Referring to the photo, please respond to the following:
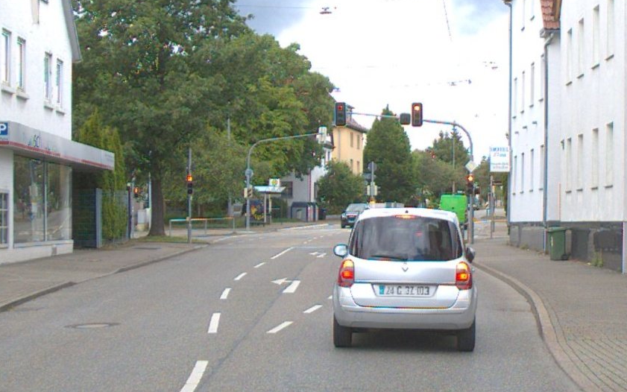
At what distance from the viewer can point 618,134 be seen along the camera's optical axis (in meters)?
28.5

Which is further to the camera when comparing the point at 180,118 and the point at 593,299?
the point at 180,118

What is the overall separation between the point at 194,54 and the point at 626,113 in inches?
1328

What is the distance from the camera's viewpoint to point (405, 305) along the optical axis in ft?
42.8

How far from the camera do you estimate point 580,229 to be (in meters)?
34.4

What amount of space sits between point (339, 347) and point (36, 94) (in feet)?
80.9

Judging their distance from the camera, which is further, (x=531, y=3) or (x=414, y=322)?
(x=531, y=3)

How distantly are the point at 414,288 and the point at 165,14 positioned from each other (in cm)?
4485

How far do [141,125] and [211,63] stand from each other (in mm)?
6458

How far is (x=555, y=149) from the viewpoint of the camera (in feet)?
129

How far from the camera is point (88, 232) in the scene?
45.6m

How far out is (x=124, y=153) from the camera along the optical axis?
54.4 m

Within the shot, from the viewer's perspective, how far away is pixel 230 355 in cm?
1303

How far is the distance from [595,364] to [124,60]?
45.4 metres

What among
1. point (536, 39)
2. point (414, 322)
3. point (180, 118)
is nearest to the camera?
point (414, 322)

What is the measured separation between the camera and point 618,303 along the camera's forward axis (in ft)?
63.3

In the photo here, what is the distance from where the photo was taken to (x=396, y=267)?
13124 mm

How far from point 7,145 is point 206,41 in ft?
111

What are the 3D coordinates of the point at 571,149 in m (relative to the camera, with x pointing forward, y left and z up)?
(35.43, -7.68, 1.33)

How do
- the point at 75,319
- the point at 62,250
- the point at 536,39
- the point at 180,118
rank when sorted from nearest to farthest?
the point at 75,319 < the point at 62,250 < the point at 536,39 < the point at 180,118

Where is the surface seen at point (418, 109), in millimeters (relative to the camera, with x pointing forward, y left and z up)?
(54084, -4723, 3742)

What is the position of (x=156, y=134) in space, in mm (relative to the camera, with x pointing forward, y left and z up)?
(58084, 7463, 2791)

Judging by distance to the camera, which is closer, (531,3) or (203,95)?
(531,3)
